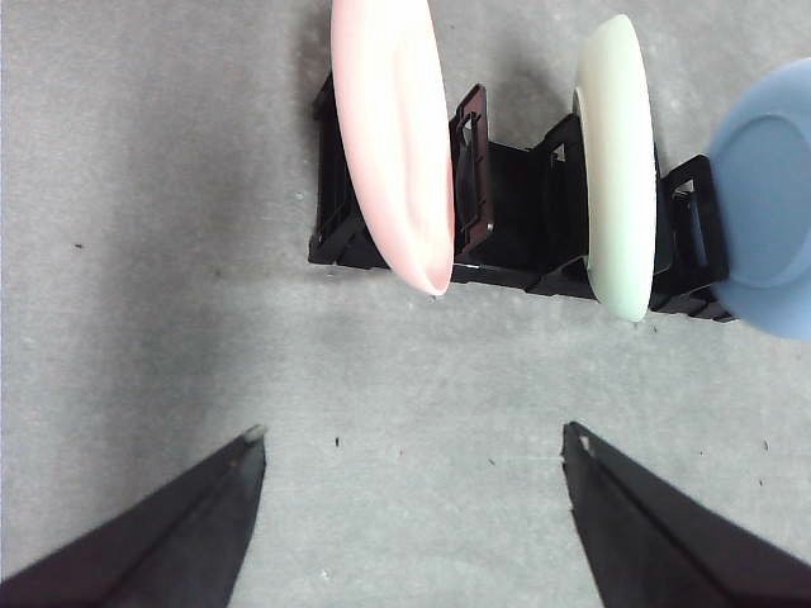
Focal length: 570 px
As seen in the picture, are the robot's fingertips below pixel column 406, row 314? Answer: yes
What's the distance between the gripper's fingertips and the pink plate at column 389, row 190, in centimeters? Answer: 16.0 centimeters
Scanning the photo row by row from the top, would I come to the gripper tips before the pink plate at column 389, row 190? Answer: no
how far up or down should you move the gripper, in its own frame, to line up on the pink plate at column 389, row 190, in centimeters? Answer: 2.8 centimeters up
